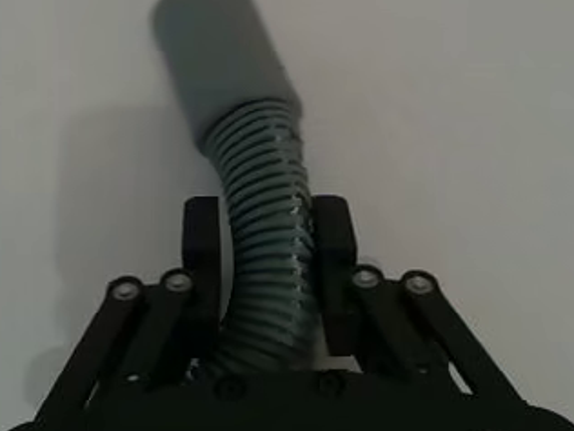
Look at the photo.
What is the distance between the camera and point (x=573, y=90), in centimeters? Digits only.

22.1

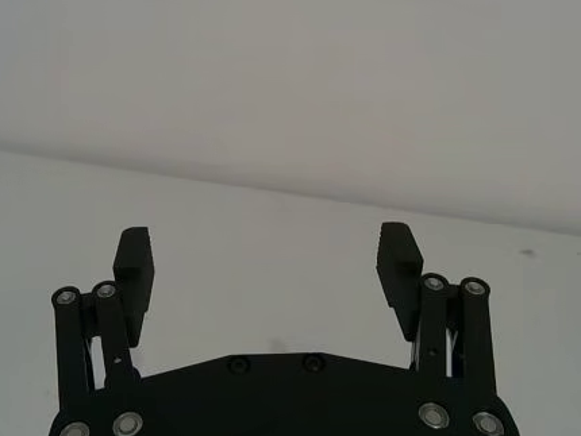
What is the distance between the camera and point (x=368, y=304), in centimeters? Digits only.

36.5

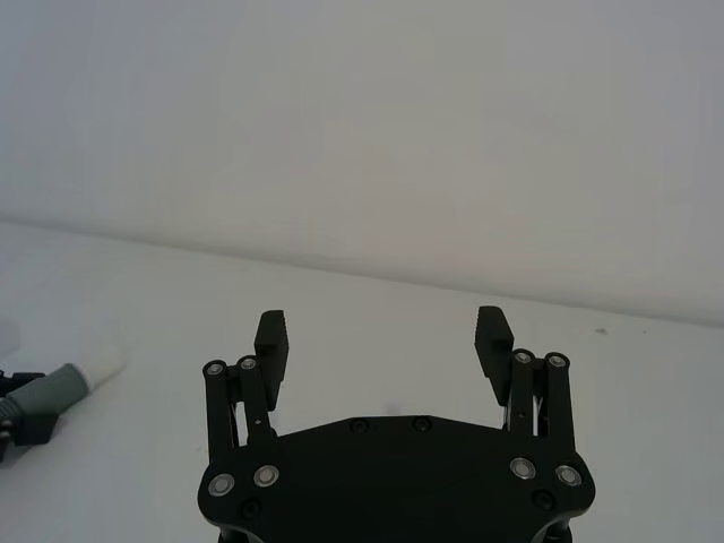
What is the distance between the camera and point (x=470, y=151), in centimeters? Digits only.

41.1

